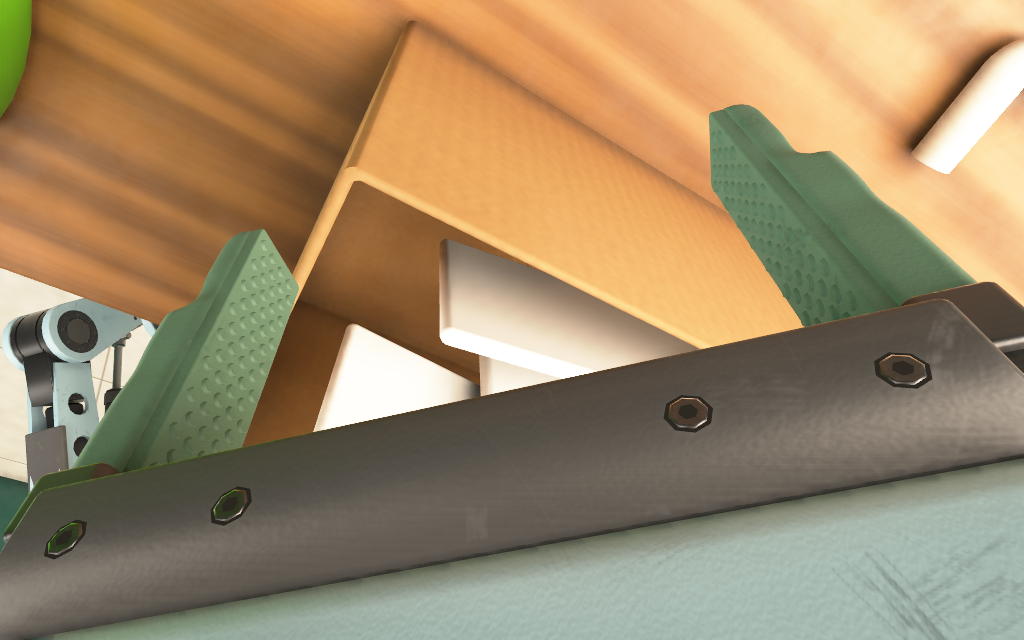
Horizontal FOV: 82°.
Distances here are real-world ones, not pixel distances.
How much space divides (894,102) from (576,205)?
0.289 metres

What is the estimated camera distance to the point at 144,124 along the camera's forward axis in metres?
0.427

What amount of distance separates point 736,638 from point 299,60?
44.0 cm

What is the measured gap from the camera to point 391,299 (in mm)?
526

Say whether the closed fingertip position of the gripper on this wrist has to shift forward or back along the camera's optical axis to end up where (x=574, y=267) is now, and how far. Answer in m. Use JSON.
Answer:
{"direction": "forward", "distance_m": 0.109}

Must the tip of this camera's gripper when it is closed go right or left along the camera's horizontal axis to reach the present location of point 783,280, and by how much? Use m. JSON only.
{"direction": "right", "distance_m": 0.058}

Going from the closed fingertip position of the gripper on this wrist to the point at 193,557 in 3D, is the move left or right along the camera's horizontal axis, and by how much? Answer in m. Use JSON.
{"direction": "left", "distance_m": 0.027}

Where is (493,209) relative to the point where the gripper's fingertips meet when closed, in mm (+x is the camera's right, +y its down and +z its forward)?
(-2, -19, 105)

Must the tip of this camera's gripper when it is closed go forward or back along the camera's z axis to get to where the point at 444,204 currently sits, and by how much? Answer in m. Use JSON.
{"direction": "forward", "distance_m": 0.085}

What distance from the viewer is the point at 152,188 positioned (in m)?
0.459

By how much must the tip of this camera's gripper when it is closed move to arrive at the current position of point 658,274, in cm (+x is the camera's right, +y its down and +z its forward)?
(8.2, 0.5, 15.7)

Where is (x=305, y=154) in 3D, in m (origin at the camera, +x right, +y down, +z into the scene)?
(-0.154, -0.124, 0.444)

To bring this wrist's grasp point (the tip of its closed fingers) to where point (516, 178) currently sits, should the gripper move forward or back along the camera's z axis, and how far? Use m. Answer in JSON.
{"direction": "forward", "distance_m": 0.143}

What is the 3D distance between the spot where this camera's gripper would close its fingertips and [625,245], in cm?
17.3

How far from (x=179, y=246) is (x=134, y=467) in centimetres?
46.0

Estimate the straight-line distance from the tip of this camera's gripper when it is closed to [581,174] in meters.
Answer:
0.214

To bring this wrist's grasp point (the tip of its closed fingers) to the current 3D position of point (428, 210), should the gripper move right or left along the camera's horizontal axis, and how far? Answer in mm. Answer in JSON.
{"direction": "left", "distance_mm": 26}

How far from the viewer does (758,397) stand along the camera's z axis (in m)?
0.059

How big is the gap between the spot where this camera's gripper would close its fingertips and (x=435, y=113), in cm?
16.6

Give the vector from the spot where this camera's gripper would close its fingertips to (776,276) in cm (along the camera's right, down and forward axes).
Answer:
(5.8, 2.0, -3.3)
